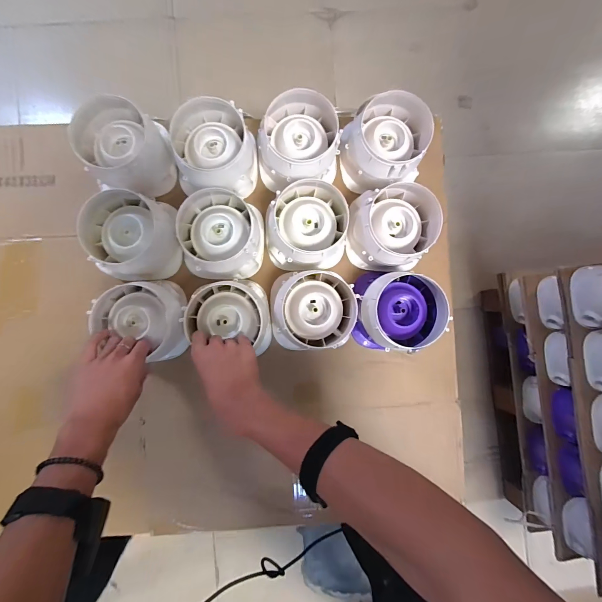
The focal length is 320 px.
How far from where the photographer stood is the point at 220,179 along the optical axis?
0.521 metres

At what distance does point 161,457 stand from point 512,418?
0.990 m

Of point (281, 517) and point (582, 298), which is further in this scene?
point (582, 298)

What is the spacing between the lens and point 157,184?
51.4 centimetres

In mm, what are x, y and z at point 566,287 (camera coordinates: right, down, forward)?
(586, -30, 748)

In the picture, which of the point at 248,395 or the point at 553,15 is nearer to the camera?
the point at 248,395

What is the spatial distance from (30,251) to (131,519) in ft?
1.612

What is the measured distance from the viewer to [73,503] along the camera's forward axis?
0.288 metres

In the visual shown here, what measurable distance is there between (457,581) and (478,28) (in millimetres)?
1970

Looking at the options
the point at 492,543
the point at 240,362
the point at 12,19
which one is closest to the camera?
the point at 492,543

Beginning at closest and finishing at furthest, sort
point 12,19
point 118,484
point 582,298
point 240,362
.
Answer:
point 240,362
point 118,484
point 582,298
point 12,19

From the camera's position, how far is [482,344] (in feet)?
3.807

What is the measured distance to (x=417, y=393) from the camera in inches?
23.41

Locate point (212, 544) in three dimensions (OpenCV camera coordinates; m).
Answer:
(-0.281, 0.761, 0.991)

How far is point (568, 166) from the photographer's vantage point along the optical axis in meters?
1.222

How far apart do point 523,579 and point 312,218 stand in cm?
46.9

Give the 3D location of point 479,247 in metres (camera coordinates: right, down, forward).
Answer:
(0.616, -0.190, 1.156)

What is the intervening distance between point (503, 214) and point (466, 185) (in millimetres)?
168

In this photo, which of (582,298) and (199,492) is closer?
(199,492)

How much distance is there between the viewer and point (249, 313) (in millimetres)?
519

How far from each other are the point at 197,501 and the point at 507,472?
3.250ft

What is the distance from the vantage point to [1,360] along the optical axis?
506mm

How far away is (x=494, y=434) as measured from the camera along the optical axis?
1.131 meters
